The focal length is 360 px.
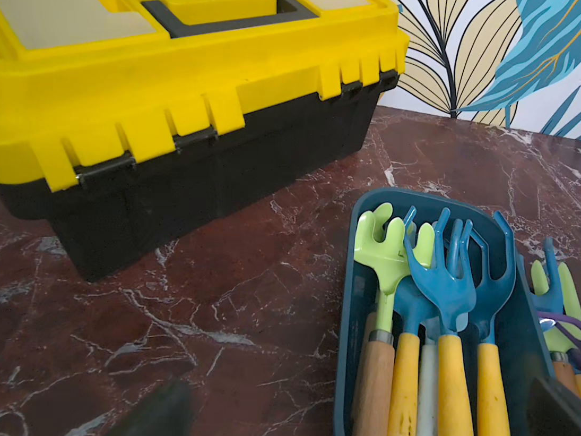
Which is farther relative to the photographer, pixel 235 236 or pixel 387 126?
pixel 387 126

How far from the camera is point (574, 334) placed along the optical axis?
300 millimetres

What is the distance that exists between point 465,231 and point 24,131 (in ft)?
1.10

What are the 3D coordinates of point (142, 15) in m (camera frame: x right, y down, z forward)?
(-0.096, -0.129, 0.256)

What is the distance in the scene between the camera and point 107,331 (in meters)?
0.31

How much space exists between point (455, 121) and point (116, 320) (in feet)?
1.73

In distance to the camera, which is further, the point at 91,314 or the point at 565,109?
the point at 565,109

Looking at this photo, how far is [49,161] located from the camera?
8.48 inches

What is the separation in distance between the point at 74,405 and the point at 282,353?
0.14m

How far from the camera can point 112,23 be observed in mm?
244

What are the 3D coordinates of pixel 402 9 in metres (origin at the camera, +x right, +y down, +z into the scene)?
(0.155, -0.269, 0.455)

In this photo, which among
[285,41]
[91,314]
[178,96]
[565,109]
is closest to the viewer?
[178,96]

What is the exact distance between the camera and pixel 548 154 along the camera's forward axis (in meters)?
0.53

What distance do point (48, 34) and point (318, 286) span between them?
259 millimetres

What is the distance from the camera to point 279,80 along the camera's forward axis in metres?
0.28

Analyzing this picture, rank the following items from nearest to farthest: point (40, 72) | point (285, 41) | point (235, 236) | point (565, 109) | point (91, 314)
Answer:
1. point (40, 72)
2. point (285, 41)
3. point (91, 314)
4. point (235, 236)
5. point (565, 109)

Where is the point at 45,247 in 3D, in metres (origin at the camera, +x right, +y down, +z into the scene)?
(-0.202, 0.021, 0.352)

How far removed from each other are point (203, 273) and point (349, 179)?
0.20 meters

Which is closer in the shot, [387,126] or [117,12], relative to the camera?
[117,12]

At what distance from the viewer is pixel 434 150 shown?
50.0 centimetres

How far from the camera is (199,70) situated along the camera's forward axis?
0.25m

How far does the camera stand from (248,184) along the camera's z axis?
1.208 feet

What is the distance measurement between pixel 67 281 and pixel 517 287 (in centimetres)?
38.2
